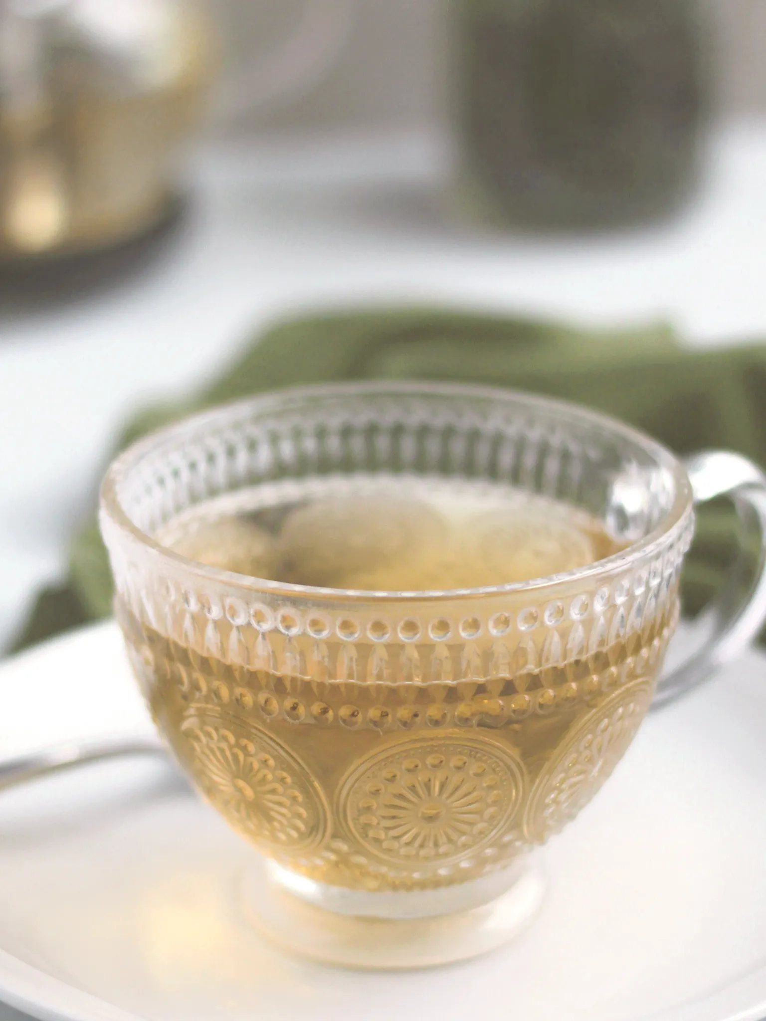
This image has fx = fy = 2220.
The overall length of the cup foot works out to 4.5 centimetres.
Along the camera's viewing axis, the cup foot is 34.4 centimetres out.
